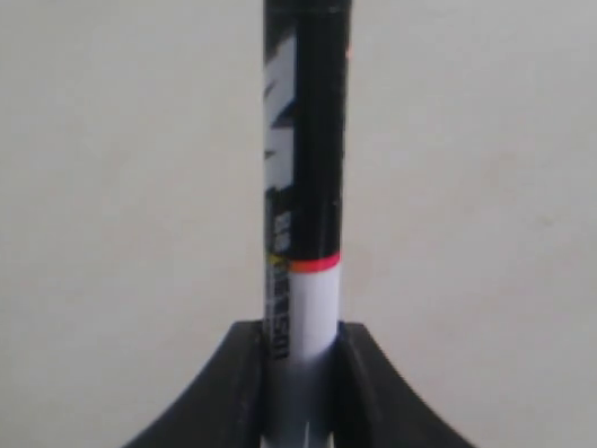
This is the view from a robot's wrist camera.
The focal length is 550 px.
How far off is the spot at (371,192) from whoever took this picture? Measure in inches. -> approximately 8.1 in
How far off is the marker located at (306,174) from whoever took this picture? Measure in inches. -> approximately 3.9 in
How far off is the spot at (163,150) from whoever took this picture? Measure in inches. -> approximately 7.4 in
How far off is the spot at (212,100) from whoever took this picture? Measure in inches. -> approximately 7.4 in
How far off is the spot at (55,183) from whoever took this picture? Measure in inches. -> approximately 7.3 in
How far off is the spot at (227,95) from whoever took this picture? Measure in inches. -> approximately 7.4 in
